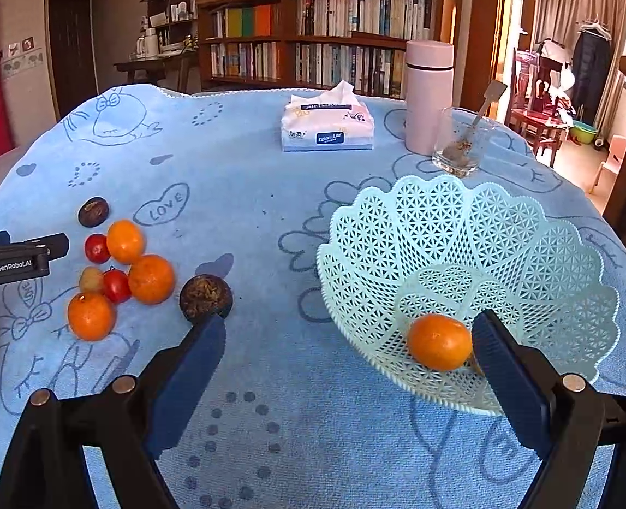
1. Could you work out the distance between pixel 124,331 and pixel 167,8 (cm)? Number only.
293.1
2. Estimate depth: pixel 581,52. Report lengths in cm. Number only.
261.2
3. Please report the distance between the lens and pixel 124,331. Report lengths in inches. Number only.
8.9
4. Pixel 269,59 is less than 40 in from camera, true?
No.
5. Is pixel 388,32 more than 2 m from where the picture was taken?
No.
